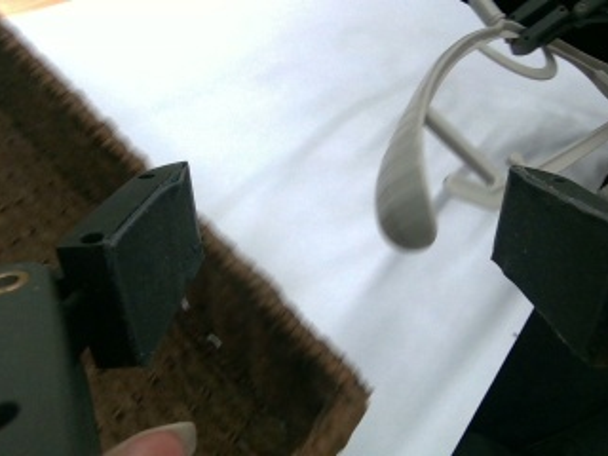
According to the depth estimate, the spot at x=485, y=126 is 0.405 m from the camera.
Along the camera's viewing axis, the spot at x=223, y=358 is 0.233 m out.
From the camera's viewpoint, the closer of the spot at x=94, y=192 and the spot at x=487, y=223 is the spot at x=94, y=192.
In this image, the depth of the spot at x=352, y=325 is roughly 0.263 m.
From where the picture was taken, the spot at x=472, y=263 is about 0.306 m away.
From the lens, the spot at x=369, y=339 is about 0.259 m away.
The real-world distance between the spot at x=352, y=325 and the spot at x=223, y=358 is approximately 0.083 m.
